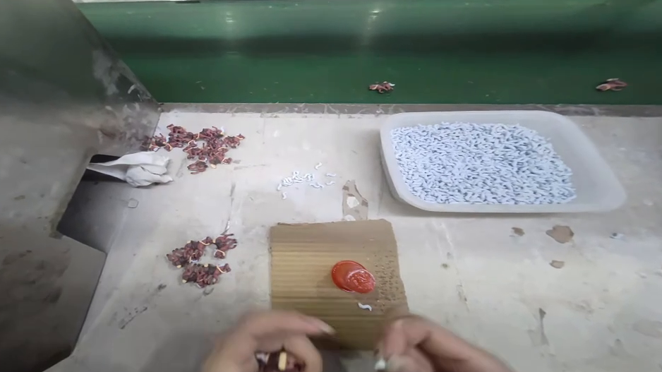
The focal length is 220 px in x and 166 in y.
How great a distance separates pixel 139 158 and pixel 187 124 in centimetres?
10.8

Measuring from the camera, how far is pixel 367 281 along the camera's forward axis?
0.231 meters

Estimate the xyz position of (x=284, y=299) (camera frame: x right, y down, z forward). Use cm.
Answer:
(-4.9, 15.5, 23.4)

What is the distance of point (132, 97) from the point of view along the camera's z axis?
0.210 m

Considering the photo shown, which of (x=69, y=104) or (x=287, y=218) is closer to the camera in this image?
(x=69, y=104)

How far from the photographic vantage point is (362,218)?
293mm

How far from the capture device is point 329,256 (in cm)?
26.4

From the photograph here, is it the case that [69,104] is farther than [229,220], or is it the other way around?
[229,220]

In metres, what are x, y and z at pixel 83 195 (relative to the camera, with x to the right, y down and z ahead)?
(-0.316, 0.019, 0.213)

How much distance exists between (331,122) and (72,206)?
38.5 centimetres

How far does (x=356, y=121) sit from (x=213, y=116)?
0.700ft

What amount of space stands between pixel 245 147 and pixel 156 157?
117 mm

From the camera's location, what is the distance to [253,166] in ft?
0.932

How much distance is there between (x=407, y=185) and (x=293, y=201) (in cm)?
12.7

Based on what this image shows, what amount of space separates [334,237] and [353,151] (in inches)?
6.15

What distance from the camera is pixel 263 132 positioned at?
1.008 ft

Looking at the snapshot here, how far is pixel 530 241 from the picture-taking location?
0.337 metres

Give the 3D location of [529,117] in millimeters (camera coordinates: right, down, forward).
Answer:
(239, -117, 364)

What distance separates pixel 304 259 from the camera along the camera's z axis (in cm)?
25.5

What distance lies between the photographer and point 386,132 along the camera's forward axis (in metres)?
0.290

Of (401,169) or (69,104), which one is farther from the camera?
(401,169)
